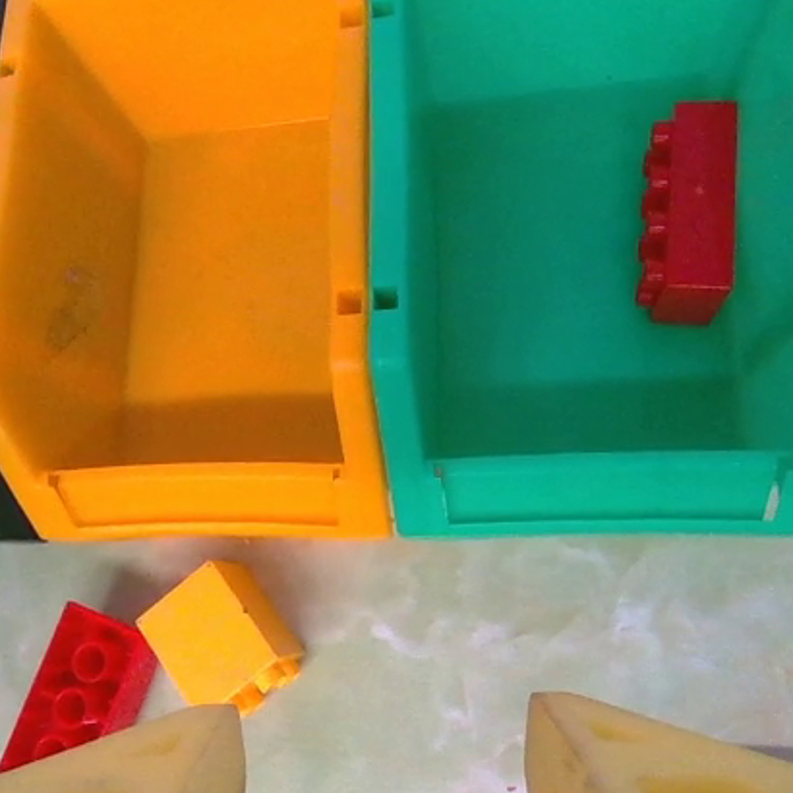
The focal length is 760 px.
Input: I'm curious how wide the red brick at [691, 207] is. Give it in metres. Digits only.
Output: 0.029
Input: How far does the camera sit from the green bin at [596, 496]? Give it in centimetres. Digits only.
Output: 21.2
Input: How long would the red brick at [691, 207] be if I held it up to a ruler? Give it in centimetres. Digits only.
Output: 7.0
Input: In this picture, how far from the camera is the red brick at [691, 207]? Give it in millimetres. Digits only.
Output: 230
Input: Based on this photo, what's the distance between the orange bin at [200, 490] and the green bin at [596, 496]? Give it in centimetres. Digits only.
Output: 11.8
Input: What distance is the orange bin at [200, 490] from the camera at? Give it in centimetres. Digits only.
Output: 23.3
